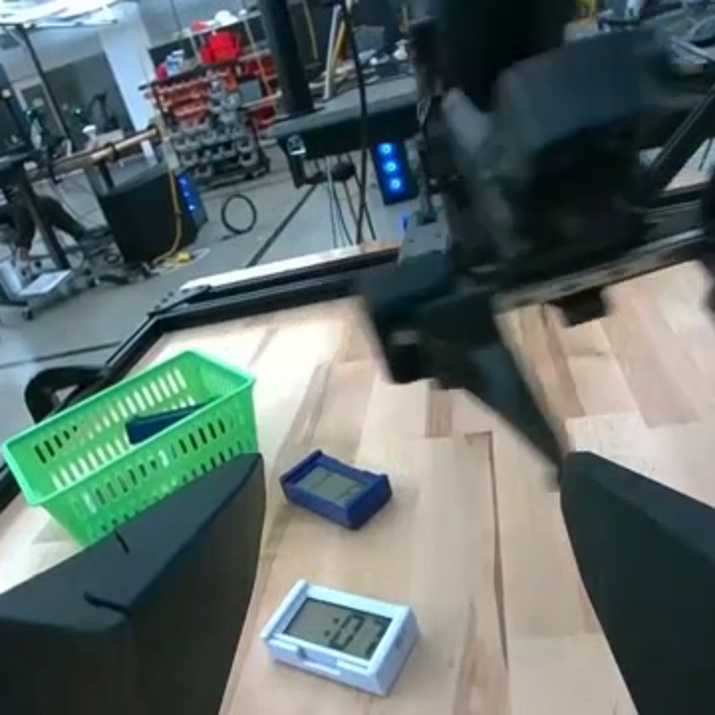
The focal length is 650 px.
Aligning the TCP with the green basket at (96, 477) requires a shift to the left.
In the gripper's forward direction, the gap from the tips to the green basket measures 0.231 metres.
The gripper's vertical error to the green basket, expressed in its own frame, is 0.135 metres down.
